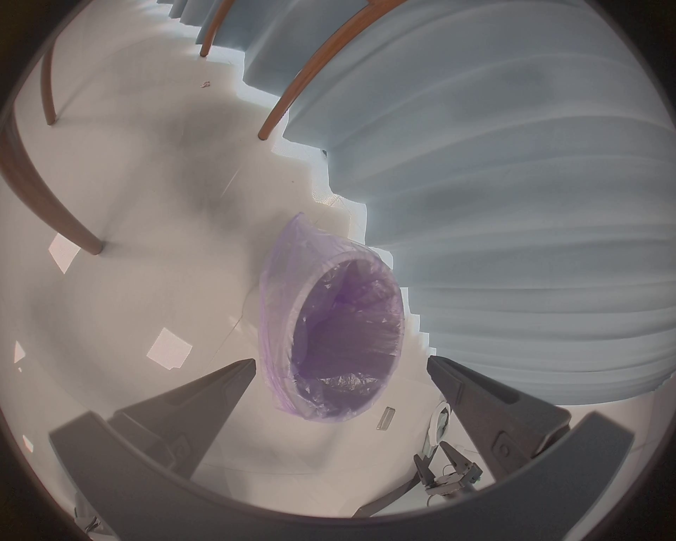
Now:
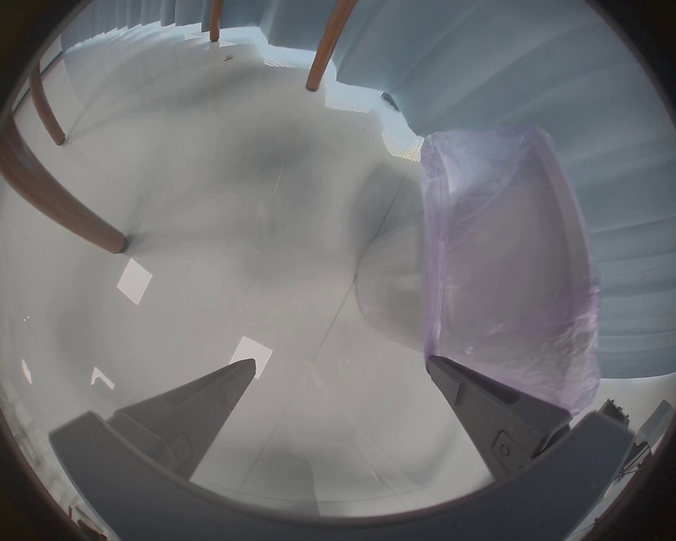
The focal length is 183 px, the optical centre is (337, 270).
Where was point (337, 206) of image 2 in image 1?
[252, 245]
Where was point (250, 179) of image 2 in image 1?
[194, 216]
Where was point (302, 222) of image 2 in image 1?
[225, 254]
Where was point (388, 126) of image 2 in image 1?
[315, 179]
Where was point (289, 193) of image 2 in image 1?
[220, 231]
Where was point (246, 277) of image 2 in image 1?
[182, 286]
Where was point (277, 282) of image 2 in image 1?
[202, 293]
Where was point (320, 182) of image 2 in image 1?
[244, 225]
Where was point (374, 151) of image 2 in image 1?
[294, 202]
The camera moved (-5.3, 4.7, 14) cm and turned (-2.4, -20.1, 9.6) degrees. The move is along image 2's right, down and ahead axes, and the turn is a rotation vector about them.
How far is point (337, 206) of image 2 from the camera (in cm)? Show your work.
Same point in image 1: (252, 245)
Lens distortion: small
With the camera's turn undone = (252, 245) rotated by (2.4, 20.1, -9.6) degrees = (318, 248)
Disparity in y = 248 - 206 = 42 px
Pixels from centre = 248 - 270 = -22 px
Depth = (focal length * move down - pixels from centre * move ahead) / disparity = (183 * 4.7 - (-22) * 14) / 42 = (860.1 - (-308)) / 42 = 1168.1 / 42 = 27.8 cm
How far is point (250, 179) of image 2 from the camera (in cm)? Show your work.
Same point in image 1: (194, 216)
Lens distortion: too large to triangulate
Estimated depth ~ 22.2 cm
